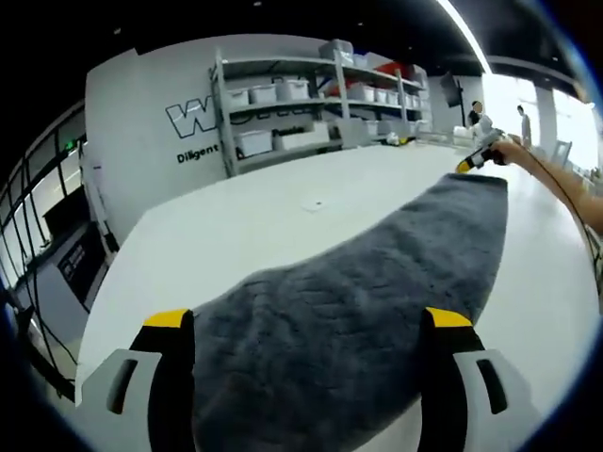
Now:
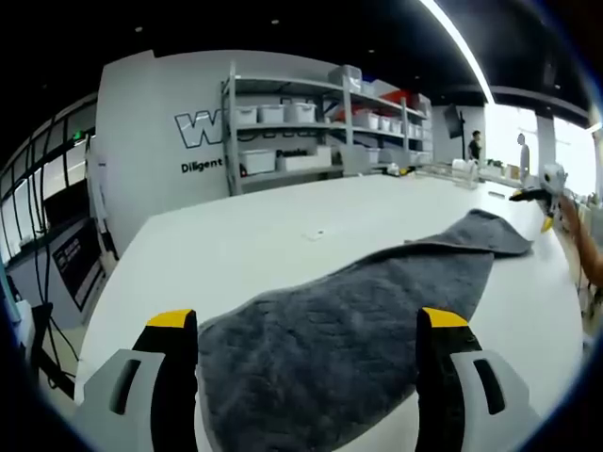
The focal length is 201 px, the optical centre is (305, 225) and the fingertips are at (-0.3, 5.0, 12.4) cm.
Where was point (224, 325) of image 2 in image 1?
[210, 312]
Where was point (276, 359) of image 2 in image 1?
[266, 350]
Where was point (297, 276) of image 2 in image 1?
[296, 252]
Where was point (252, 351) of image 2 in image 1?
[240, 342]
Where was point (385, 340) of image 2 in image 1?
[396, 322]
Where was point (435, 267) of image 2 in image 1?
[448, 234]
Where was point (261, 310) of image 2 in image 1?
[251, 292]
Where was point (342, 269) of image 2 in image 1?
[344, 241]
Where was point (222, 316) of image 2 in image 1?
[210, 303]
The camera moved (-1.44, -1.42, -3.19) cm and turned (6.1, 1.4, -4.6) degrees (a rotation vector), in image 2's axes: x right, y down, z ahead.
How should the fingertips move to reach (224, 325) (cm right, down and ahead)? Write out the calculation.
In image 1: (210, 312)
Lens distortion: too large to triangulate
Depth by eye ≈ 18.6 cm
Right of the camera ≈ -8.9 cm
Down from the camera ≈ 10.9 cm
From the fingertips = (right, down, depth) − fingertips = (-8.9, 10.9, 18.6) − (-0.3, 5.0, 12.4) = (-8.6, 5.9, 6.2) cm
Between the fingers? no
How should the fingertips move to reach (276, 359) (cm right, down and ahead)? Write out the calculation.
In image 1: (266, 350)
Lens distortion: too large to triangulate
Depth by eye ≈ 14.7 cm
Right of the camera ≈ -2.6 cm
Down from the camera ≈ 11.8 cm
From the fingertips = (right, down, depth) − fingertips = (-2.6, 11.8, 14.7) − (-0.3, 5.0, 12.4) = (-2.3, 6.8, 2.3) cm
Between the fingers? no
